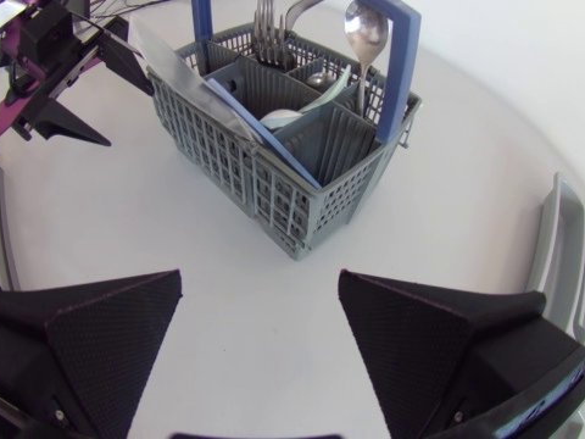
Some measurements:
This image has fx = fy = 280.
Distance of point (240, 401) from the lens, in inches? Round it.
8 inches or so.
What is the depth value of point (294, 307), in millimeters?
Roughly 235 millimeters.
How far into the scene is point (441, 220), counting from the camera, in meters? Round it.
About 0.29 meters.
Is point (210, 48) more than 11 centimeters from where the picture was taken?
Yes.
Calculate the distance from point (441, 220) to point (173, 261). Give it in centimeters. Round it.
Straight line: 29 centimeters.
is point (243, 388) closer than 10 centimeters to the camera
No.
